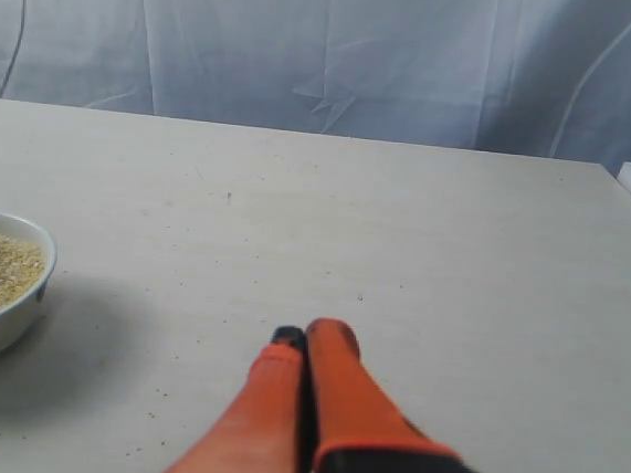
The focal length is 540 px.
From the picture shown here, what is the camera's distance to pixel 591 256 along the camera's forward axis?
50.7 cm

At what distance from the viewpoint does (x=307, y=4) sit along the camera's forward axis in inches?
27.17

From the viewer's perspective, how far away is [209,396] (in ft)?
1.082

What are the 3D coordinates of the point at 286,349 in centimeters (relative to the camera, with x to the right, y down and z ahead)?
(-0.5, 2.2, 10.4)

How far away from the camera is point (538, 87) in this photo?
733 millimetres

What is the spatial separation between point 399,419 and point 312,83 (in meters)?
0.707

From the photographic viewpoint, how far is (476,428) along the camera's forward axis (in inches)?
13.17

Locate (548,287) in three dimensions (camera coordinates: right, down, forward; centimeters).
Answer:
(19.2, 4.2, 46.0)

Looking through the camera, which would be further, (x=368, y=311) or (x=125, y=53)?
(x=125, y=53)

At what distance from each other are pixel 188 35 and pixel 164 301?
458mm

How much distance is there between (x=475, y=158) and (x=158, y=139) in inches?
14.75

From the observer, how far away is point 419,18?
2.271 feet

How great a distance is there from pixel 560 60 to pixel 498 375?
1.659 ft

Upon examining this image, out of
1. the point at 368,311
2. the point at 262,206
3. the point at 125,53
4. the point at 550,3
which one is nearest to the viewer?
the point at 368,311

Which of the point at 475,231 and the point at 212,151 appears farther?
the point at 212,151

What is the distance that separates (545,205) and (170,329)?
1.347ft

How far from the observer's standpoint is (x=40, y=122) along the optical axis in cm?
61.8

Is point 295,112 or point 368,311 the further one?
point 295,112

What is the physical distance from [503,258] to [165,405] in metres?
0.315

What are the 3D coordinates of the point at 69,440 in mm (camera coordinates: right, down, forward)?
(-133, 110, 296)

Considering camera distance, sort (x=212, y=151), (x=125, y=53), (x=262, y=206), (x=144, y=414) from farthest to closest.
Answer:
(x=125, y=53)
(x=212, y=151)
(x=262, y=206)
(x=144, y=414)

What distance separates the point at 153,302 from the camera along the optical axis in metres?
0.391

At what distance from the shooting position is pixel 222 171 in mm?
566
